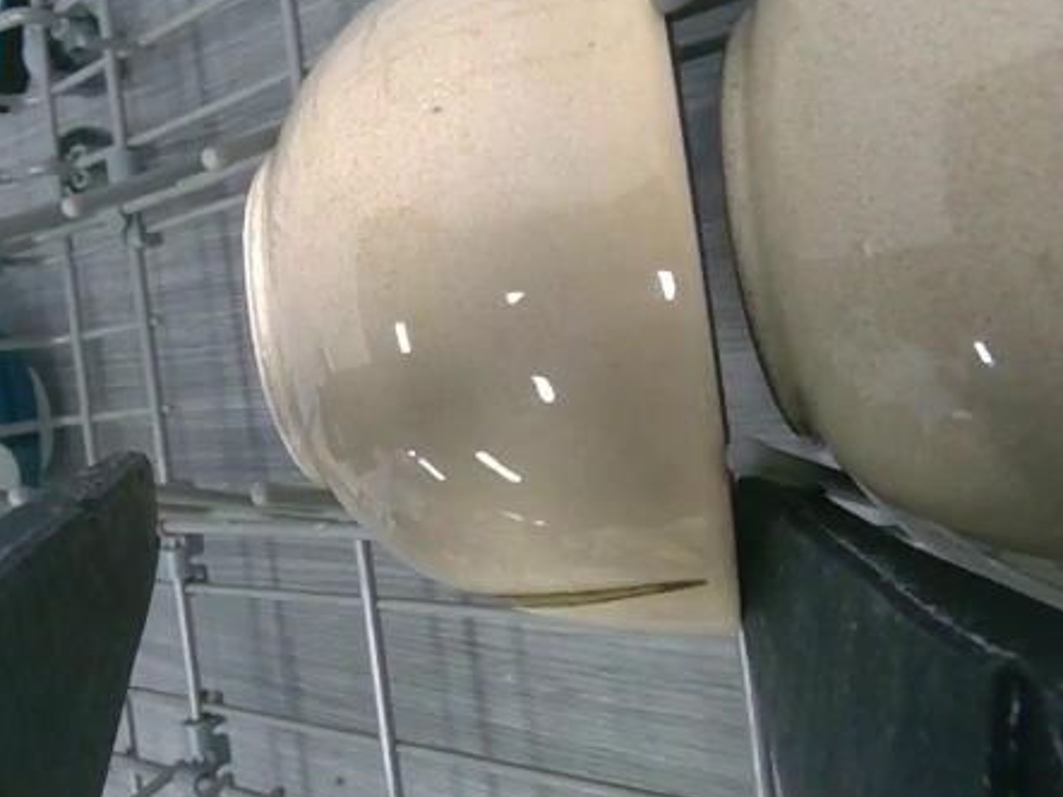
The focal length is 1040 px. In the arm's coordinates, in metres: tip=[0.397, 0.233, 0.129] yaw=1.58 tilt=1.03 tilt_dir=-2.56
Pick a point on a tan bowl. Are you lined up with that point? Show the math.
Tan bowl: at (476, 289)
Where the gripper would land if it went straight down: (439, 487)
Offset right in the picture ≈ 0.021 m
Offset up in the picture ≈ 0.029 m
Picture right, in the arm's axes = (cos(yaw), sin(yaw)) = (cos(1.58), sin(1.58)) = (-0.009, 1.000)
Picture up, in the arm's axes = (-sin(yaw), cos(yaw)) = (-1.000, -0.009)
Move = offset right * picture right + offset up * picture up = 0.021 * (-0.009, 1.000) + 0.029 * (-1.000, -0.009) = (-0.029, 0.021) m
Target = tip + move = (0.397, 0.233) + (-0.029, 0.021) = (0.368, 0.254) m
Length of the move = sqrt((-0.029)^2 + 0.021^2) = 0.036 m
Lined up (within 0.02 m)? 0.036 >= 0.02, so no
